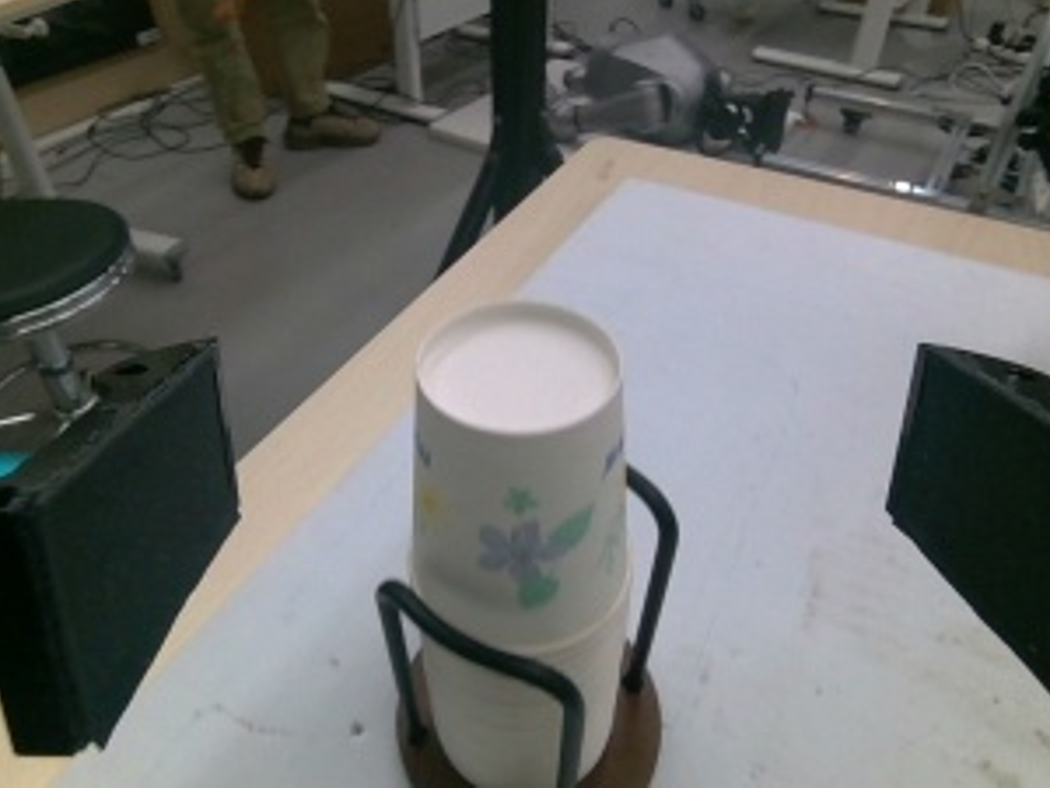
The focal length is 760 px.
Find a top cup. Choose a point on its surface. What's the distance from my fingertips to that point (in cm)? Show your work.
Where the fingertips would meet: pixel (563, 409), depth ~ 11.2 cm
Top cup: pixel (523, 464), depth ~ 17.9 cm
Forward = object depth - fingertip depth = 17.9 - 11.2 = 6.7 cm
Right of the fingertips ~ -0.3 cm
Down from the fingertips ~ 1.7 cm
Straight-line distance = sqrt(forward**2 + right**2 + down**2) = sqrt(6.7**2 + (-0.3)**2 + 1.7**2) = 6.9 cm
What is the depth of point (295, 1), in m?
1.981
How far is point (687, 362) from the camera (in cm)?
48.8
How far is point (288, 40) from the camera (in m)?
2.041
